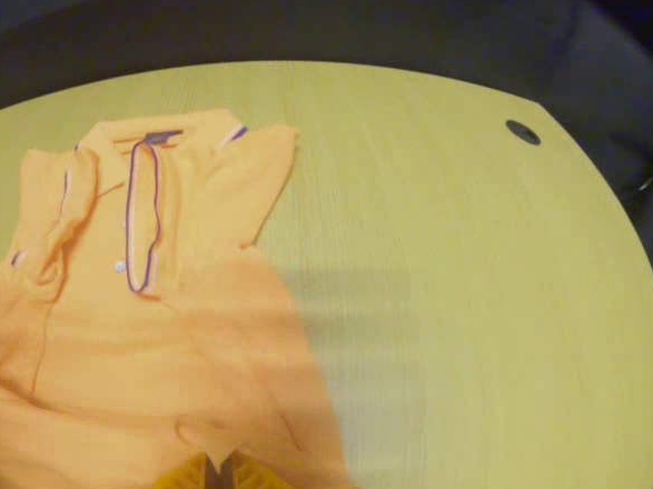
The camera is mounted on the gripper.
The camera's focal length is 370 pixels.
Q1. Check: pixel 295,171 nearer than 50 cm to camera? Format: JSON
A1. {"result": true}

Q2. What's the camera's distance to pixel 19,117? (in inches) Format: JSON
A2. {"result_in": 14.4}

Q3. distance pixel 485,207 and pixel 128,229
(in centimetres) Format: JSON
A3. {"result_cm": 30.2}

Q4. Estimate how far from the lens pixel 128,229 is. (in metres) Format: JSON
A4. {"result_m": 0.220}

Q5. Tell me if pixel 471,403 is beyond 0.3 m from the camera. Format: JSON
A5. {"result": false}

